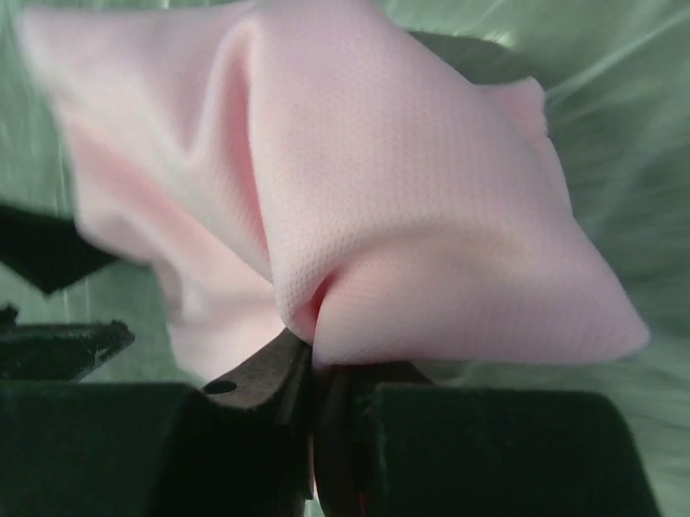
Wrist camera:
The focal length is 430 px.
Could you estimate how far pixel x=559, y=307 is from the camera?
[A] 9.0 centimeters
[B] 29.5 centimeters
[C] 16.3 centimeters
[A]
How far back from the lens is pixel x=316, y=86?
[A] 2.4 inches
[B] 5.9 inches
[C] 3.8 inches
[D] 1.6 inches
[C]
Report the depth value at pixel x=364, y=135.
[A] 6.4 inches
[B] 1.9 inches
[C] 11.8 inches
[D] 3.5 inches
[D]
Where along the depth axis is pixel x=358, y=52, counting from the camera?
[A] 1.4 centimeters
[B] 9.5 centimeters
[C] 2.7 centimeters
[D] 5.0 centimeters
[B]
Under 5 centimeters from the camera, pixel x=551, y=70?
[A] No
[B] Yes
[A]
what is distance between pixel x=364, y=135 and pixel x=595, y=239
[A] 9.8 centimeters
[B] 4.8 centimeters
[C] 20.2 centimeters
[A]
